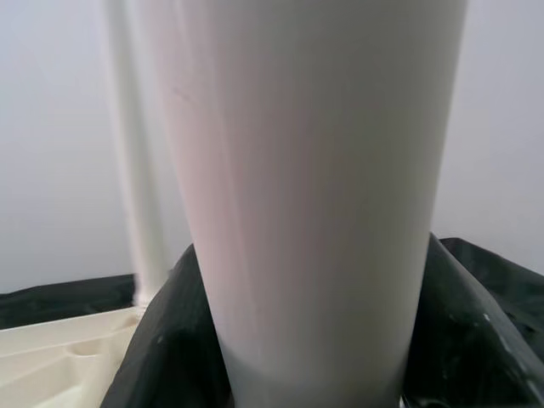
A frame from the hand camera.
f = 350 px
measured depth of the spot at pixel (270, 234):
5.6cm
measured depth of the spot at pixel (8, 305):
45.4cm
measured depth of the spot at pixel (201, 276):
6.6cm
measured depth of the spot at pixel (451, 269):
6.4cm
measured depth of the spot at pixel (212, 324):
6.1cm
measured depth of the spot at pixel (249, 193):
5.5cm
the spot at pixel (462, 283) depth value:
6.2cm
